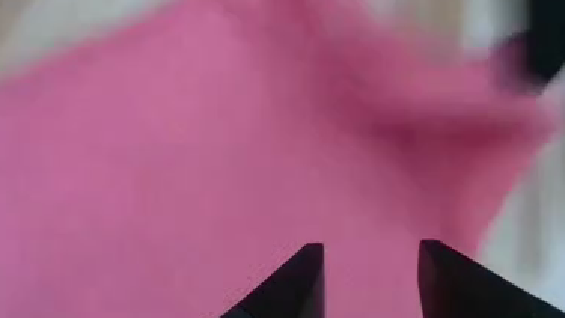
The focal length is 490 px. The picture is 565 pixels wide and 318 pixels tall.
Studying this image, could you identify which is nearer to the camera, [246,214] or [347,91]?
[246,214]

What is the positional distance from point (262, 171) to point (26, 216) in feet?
0.250

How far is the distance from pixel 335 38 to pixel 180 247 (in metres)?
0.118

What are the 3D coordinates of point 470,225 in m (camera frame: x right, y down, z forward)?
(0.077, 0.027, 0.193)

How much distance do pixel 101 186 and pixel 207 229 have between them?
0.119 feet

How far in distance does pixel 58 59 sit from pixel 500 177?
183 millimetres

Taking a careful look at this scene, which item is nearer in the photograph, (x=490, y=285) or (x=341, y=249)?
(x=490, y=285)

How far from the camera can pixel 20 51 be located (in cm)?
17.6

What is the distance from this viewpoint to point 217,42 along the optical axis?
0.659ft

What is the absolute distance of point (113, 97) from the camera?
177mm

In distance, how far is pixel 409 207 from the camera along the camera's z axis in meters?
0.189

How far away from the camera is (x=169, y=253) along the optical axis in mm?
157

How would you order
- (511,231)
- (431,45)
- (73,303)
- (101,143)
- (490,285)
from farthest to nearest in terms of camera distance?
(431,45), (511,231), (101,143), (73,303), (490,285)

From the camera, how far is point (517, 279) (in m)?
0.188

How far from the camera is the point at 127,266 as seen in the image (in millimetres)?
152

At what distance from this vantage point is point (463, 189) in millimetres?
200

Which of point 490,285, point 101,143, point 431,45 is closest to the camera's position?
point 490,285

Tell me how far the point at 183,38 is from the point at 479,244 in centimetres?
14.4

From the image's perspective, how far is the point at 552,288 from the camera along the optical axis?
0.624 ft

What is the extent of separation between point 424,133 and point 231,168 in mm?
86

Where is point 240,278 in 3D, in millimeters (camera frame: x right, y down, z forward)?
(-14, 39, 160)

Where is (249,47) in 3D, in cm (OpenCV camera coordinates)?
(-1.3, -4.6, 20.4)
